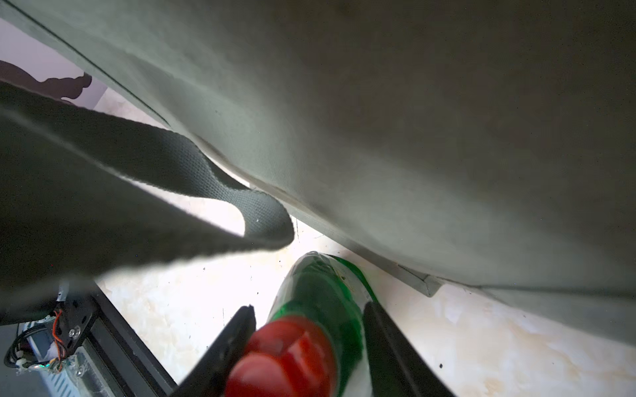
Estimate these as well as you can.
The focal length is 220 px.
Operator: the depth at the red cap? (Unit: centimetres) Answer in a sentence.
Robot: The camera is 6.2 centimetres from the red cap.
